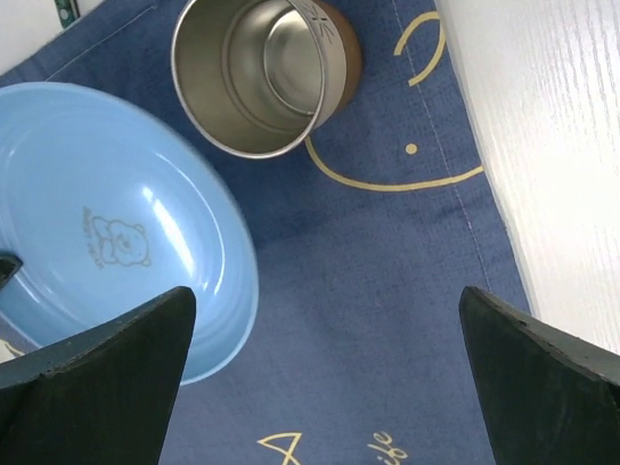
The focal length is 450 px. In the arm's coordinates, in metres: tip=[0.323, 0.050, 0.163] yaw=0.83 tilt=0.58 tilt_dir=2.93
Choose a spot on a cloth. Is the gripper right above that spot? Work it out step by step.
Cloth: pixel (374, 222)
Where the gripper would land: (403, 181)
Gap right in the image ≈ -0.017 m
Gap up in the image ≈ -0.029 m
Image right, in the arm's axes = (cos(yaw), sin(yaw)) = (cos(0.83), sin(0.83)) = (0.675, 0.738)
Image up, in the arm's axes = (-sin(yaw), cos(yaw)) = (-0.738, 0.675)
Move = gap right × image right + gap up × image up = -0.017 × (0.675, 0.738) + (-0.029) × (-0.738, 0.675) = (0.010, -0.032) m
New position = tip + move = (0.323, 0.050) + (0.010, -0.032) = (0.333, 0.018) m
Distance to move = √(0.010² + (-0.032)²) = 0.034 m
Lined up (within 0.02 m)? 0.034 ≥ 0.02, so no
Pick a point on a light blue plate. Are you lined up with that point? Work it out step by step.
Light blue plate: pixel (115, 215)
Where the gripper would land: (403, 181)
Gap right in the image ≈ -0.161 m
Gap up in the image ≈ -0.018 m
Image right, in the arm's axes = (cos(yaw), sin(yaw)) = (cos(0.83), sin(0.83)) = (0.675, 0.738)
Image up, in the arm's axes = (-sin(yaw), cos(yaw)) = (-0.738, 0.675)
Move = gap right × image right + gap up × image up = -0.161 × (0.675, 0.738) + (-0.018) × (-0.738, 0.675) = (-0.095, -0.131) m
New position = tip + move = (0.323, 0.050) + (-0.095, -0.131) = (0.228, -0.081) m
Distance to move = √((-0.095)² + (-0.131)²) = 0.162 m
Lined up (within 0.02 m)? 0.162 ≥ 0.02, so no
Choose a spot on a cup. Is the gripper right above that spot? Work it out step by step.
Cup: pixel (267, 62)
Where the gripper would land: (403, 181)
Gap right in the image ≈ -0.086 m
Gap up in the image ≈ 0.069 m
Image right, in the arm's axes = (cos(yaw), sin(yaw)) = (cos(0.83), sin(0.83)) = (0.675, 0.738)
Image up, in the arm's axes = (-sin(yaw), cos(yaw)) = (-0.738, 0.675)
Move = gap right × image right + gap up × image up = -0.086 × (0.675, 0.738) + 0.069 × (-0.738, 0.675) = (-0.109, -0.017) m
New position = tip + move = (0.323, 0.050) + (-0.109, -0.017) = (0.214, 0.033) m
Distance to move = √((-0.109)² + (-0.017)²) = 0.110 m
Lined up (within 0.02 m)? 0.110 ≥ 0.02, so no
